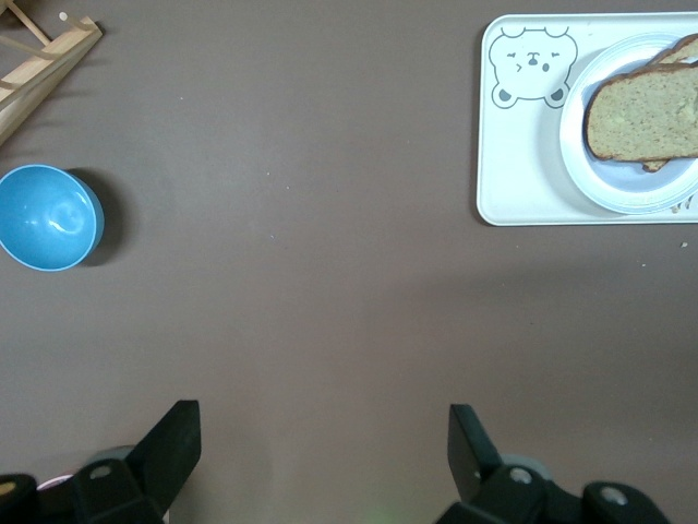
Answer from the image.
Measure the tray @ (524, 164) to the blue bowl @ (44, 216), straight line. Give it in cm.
approx. 65.3 cm
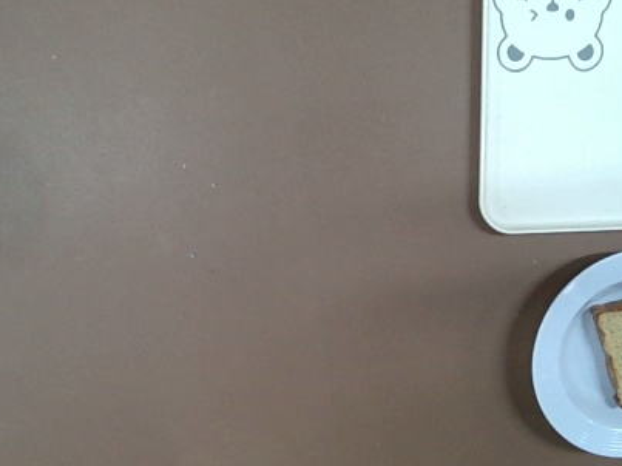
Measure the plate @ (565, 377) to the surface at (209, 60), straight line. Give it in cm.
approx. 46.9 cm
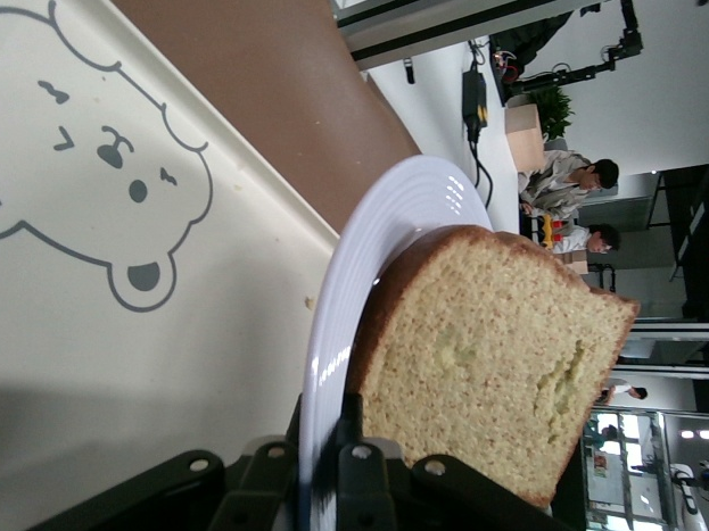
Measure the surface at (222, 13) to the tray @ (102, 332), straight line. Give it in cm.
approx. 19.9 cm
